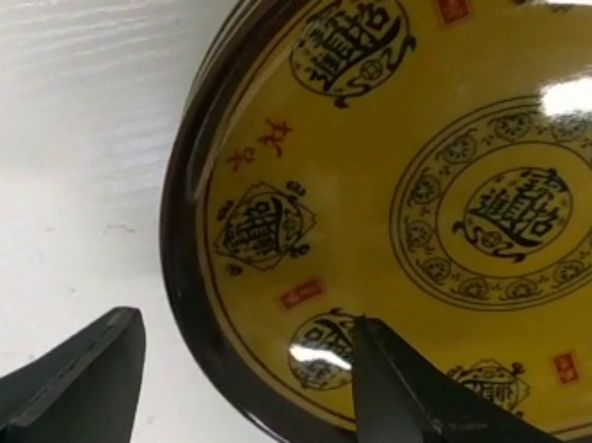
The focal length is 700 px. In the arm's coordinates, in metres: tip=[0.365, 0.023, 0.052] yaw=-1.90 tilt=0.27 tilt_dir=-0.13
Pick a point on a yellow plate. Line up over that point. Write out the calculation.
Yellow plate: pixel (512, 118)
Going straight down, the gripper lands at: (245, 303)
Offset right in the picture ≈ 0.052 m
Offset up in the picture ≈ 0.042 m
Picture right, in the arm's axes = (cos(yaw), sin(yaw)) = (cos(-1.90), sin(-1.90)) = (-0.323, -0.946)
Picture up, in the arm's axes = (-sin(yaw), cos(yaw)) = (0.946, -0.323)
Move = offset right * picture right + offset up * picture up = 0.052 * (-0.323, -0.946) + 0.042 * (0.946, -0.323) = (0.023, -0.063) m
Target = tip + move = (0.365, 0.023) + (0.023, -0.063) = (0.388, -0.040) m
Length of the move = sqrt(0.023^2 + (-0.063)^2) = 0.067 m
Lined up already (within 0.02 m)? 0.067 >= 0.02, so no
